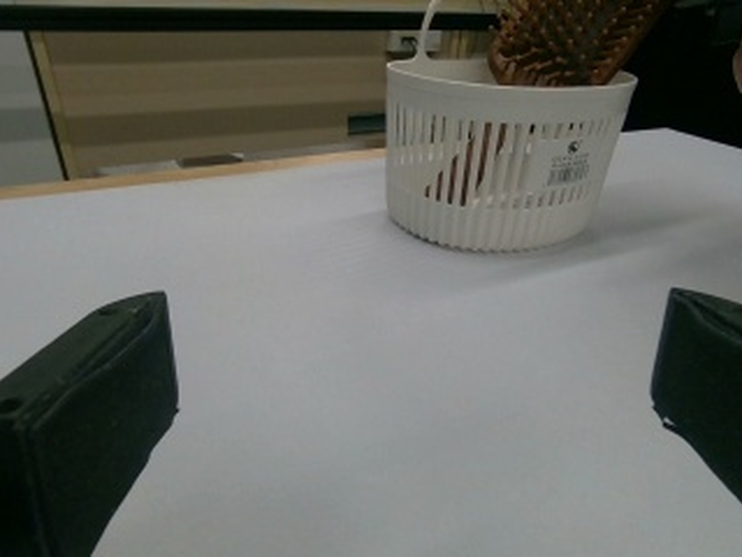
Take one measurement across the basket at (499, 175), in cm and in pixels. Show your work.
True size ≈ 14.5 cm
Edge pixels: (386, 103), (601, 185)
Apparent size = √((601 − 386)² + (185 − 103)²) = 230 px
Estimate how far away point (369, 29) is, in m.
1.13
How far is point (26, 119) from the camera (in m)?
1.18
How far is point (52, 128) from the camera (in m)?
1.21
